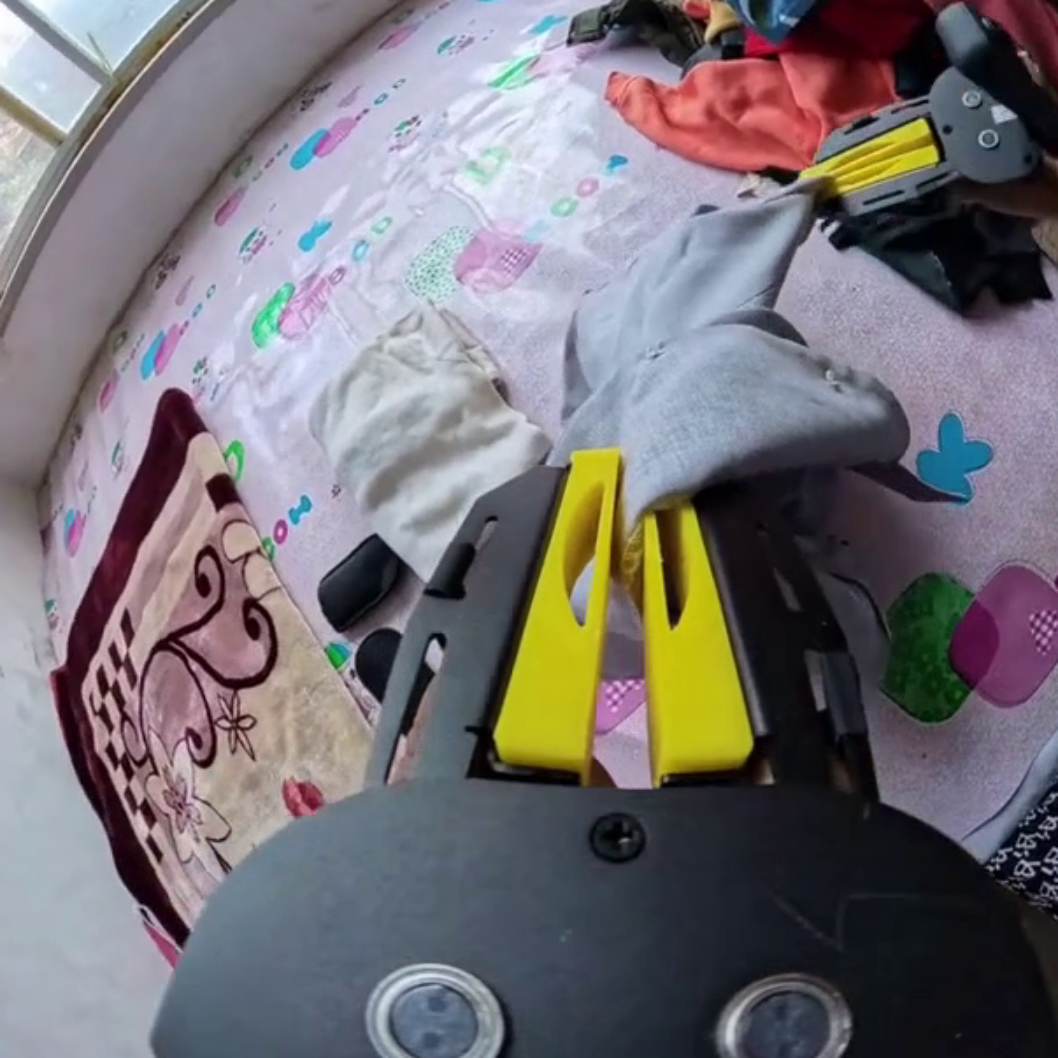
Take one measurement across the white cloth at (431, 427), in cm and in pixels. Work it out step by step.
Real size: about 24.3 cm
Endpoints: (355, 500), (493, 368)
Size in the image = sqrt((493 - 355)^2 + (500 - 368)^2) = 191 px
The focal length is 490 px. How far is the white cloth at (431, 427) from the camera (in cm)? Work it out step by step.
Depth = focal length * real size / size in the image = 490 * 24.3 / 191 = 62.3 cm
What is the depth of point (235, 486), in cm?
75.4
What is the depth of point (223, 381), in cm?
85.0
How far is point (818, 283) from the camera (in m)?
0.554
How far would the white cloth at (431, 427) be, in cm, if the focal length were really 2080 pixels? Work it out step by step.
Depth = focal length * real size / size in the image = 2080 * 24.3 / 191 = 264.6 cm
